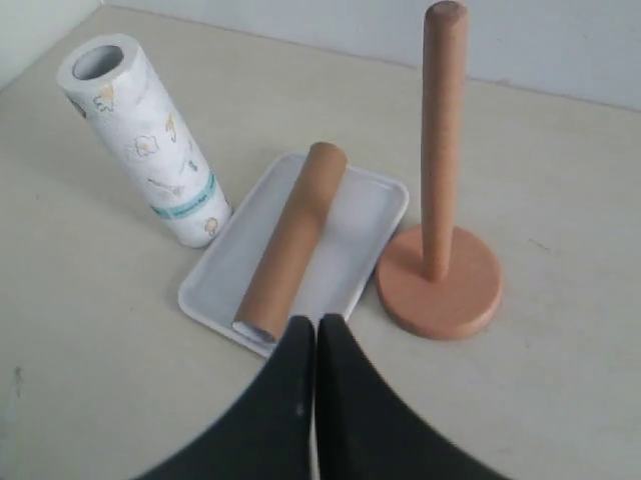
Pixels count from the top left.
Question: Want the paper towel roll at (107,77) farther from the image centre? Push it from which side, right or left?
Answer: Right

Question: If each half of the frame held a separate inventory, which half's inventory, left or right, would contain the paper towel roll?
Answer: Left

